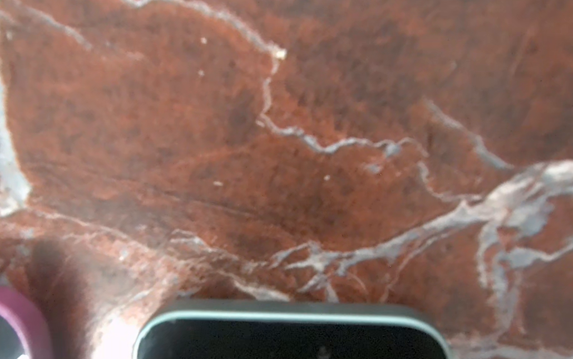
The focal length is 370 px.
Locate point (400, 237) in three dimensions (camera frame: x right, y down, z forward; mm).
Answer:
(26, 13, 87)

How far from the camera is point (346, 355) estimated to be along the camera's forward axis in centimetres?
7.9

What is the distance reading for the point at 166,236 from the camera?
89 millimetres

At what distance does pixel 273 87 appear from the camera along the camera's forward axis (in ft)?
0.27

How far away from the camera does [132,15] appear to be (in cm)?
8.3

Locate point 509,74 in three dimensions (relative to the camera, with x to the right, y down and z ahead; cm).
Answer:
(4.7, -2.0, 8.1)

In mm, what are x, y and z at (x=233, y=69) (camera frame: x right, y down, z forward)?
(-11, -22, 83)

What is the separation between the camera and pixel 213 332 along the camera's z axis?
3.12 inches

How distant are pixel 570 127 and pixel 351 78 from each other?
4.8 centimetres

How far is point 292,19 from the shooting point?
3.21 inches

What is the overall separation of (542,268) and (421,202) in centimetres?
3.2

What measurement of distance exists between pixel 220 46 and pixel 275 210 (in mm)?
35

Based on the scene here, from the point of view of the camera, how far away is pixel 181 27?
0.271 feet

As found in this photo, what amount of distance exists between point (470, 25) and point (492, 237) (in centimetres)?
4.3

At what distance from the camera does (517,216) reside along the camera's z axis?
3.35 inches

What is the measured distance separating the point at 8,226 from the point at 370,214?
8.7 cm

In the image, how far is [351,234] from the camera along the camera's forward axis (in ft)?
0.28
